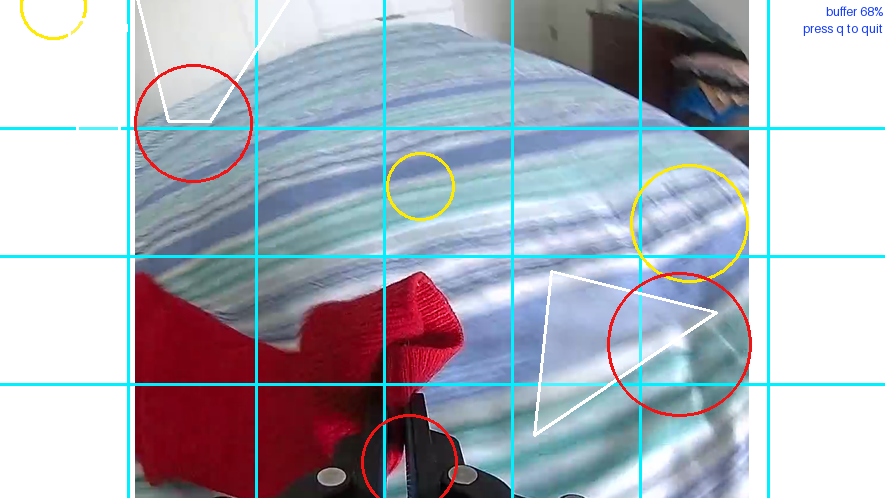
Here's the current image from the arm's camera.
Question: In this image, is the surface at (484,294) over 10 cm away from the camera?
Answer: yes

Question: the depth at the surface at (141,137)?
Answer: The z-distance from the camera to the surface at (141,137) is 86.9 cm.

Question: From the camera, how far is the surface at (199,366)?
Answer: Along the camera's viewing axis, the surface at (199,366) is 18.9 cm out.

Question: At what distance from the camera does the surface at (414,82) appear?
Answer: In camera coordinates, the surface at (414,82) has a depth of 57.4 cm.

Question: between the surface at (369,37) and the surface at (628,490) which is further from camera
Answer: Of the surface at (369,37) and the surface at (628,490), the one sitting further away is the surface at (369,37).

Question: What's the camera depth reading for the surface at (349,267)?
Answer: Relative to the camera, the surface at (349,267) sits at a depth of 25.5 cm.

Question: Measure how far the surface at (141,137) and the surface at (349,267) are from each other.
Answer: The distance separating the surface at (141,137) and the surface at (349,267) is roughly 119.4 cm.

